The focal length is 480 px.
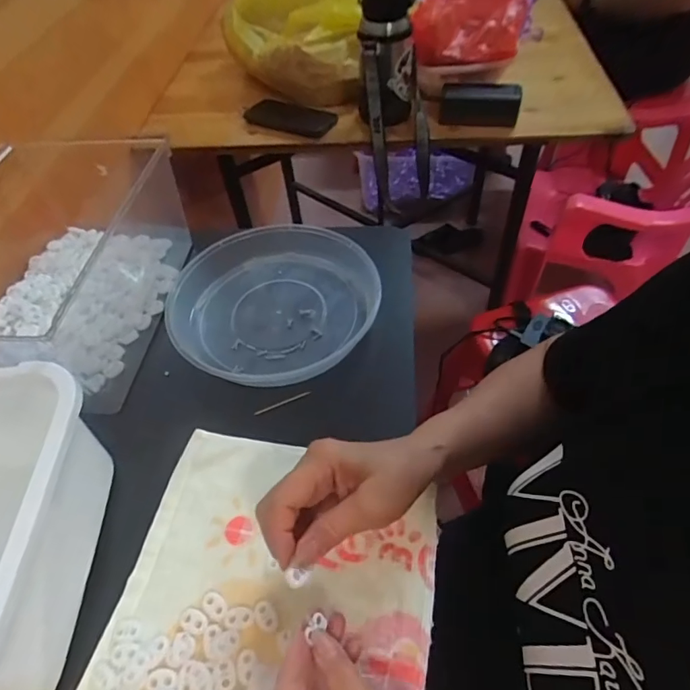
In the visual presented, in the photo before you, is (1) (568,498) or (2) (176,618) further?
(2) (176,618)

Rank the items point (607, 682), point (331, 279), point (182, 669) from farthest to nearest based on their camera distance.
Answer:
1. point (331, 279)
2. point (182, 669)
3. point (607, 682)

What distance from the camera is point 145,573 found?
0.39m

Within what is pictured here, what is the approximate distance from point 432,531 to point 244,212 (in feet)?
3.30

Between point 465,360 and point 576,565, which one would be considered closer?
point 576,565

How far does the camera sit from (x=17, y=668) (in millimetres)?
344

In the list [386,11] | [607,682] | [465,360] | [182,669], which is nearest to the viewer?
[607,682]

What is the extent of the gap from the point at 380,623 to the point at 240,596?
0.11 metres

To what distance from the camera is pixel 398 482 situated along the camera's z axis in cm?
32.3

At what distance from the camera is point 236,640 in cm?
35.1

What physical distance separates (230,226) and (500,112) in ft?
3.40

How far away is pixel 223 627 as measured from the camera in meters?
0.36

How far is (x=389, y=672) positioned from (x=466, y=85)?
2.844ft

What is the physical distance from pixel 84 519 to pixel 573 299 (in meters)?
0.91

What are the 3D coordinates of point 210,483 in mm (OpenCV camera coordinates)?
(-121, 124, 427)

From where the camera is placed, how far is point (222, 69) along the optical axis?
3.404 feet

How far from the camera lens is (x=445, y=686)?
439 mm

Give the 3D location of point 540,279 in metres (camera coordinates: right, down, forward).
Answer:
(0.533, -0.177, 1.297)

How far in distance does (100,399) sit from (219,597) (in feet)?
0.80

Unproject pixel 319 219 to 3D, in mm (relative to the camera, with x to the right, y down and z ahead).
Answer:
(-97, -481, 1824)

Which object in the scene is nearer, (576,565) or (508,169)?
(576,565)

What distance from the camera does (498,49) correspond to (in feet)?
2.82

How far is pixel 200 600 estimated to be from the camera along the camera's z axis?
372 mm
